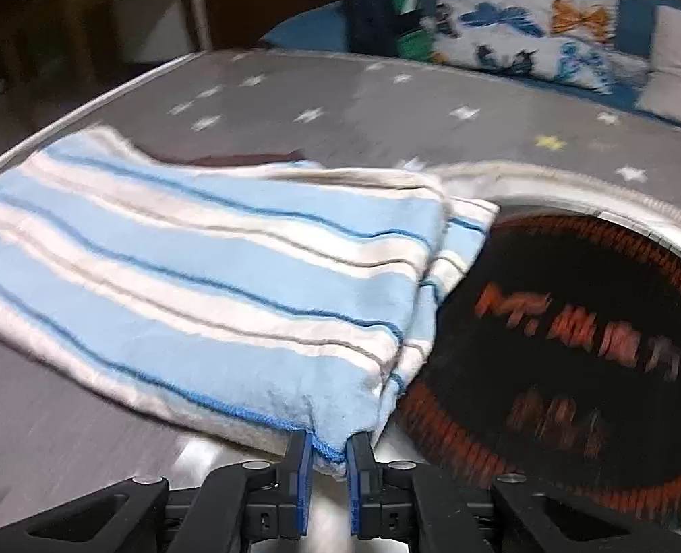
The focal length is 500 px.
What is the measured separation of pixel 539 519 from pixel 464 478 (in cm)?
12.1

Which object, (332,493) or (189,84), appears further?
(189,84)

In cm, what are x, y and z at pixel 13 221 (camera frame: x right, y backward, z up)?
(-23.5, -30.8, 4.5)

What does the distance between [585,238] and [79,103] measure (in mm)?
3192

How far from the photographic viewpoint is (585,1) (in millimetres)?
1328

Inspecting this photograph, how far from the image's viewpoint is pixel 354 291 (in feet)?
0.761

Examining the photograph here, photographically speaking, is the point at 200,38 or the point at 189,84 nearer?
the point at 189,84

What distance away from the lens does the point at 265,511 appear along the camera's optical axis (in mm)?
88

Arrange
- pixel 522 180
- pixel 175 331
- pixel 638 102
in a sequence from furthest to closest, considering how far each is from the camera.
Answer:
pixel 638 102
pixel 522 180
pixel 175 331

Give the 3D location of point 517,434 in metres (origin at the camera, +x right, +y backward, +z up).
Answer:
(0.075, -0.195, -0.065)

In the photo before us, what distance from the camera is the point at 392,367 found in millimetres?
207

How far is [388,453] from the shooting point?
0.626ft

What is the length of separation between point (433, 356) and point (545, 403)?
57mm

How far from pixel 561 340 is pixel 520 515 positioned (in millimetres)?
180

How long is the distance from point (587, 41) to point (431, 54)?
52.9cm

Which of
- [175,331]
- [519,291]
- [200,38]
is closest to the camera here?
[175,331]

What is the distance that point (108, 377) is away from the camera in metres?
0.212

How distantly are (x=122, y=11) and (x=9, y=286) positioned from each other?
3.069m

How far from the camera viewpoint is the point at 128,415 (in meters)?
0.204

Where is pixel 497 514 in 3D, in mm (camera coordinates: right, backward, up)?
(29, -80, -42)

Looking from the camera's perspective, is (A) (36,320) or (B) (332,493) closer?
(B) (332,493)

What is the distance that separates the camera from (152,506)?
7.5cm

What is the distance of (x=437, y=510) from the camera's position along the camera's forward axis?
0.076m
